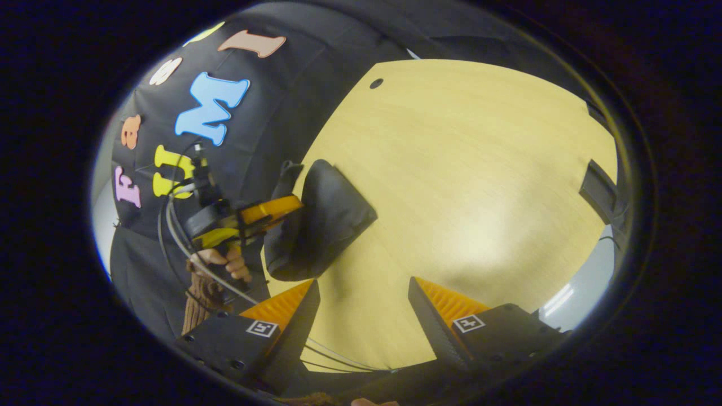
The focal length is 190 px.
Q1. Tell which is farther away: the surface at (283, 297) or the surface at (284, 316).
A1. surface at (283, 297)

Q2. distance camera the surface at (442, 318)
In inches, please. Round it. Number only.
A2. 3

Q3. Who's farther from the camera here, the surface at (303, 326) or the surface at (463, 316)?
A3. surface at (303, 326)

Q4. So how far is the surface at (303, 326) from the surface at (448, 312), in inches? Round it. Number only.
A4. 4

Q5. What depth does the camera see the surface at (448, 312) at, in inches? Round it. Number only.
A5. 3

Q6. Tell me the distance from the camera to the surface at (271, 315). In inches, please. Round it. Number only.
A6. 3

